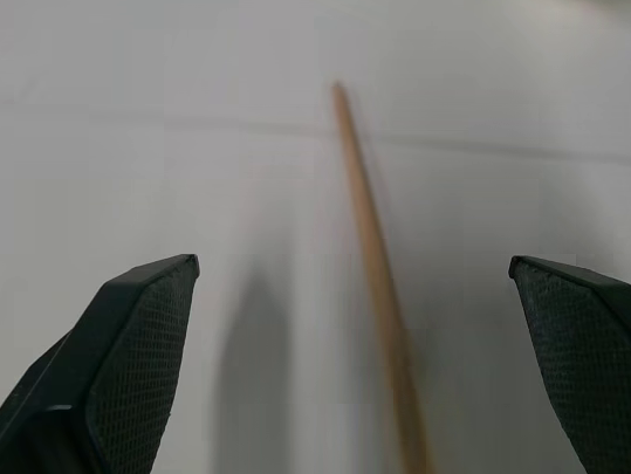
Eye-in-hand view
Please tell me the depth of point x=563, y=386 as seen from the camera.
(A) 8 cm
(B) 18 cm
A
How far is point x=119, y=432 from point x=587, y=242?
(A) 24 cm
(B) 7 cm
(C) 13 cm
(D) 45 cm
C
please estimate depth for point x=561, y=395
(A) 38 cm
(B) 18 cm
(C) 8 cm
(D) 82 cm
C
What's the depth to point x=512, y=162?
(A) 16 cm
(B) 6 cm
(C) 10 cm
A
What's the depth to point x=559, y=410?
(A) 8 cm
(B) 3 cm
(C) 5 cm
A
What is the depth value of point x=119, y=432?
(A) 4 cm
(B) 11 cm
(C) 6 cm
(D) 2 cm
C
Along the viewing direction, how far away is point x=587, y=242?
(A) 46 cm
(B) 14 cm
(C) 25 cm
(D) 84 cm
B
